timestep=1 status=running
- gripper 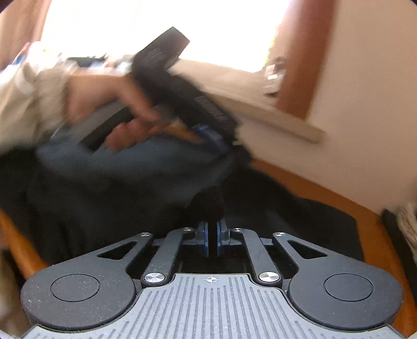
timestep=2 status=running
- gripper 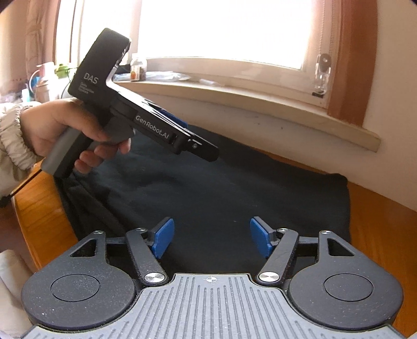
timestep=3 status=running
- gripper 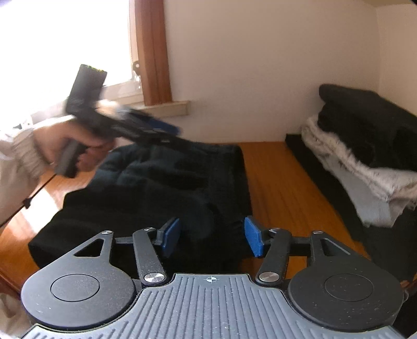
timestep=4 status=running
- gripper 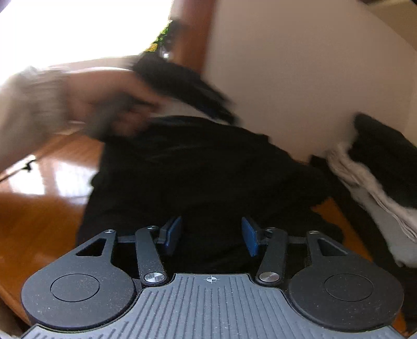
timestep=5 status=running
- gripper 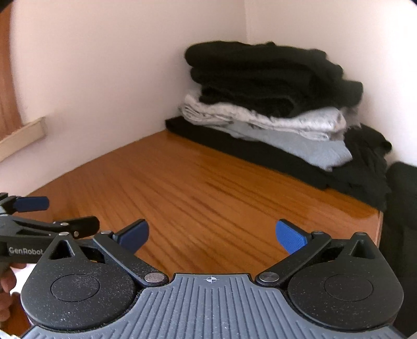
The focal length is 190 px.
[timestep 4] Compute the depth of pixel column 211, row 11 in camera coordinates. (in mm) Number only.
300

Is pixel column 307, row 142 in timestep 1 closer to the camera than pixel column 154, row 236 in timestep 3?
no

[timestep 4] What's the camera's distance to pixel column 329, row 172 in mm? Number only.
383

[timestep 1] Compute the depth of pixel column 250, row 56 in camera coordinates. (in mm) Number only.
433

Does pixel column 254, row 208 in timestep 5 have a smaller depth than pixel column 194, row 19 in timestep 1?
yes

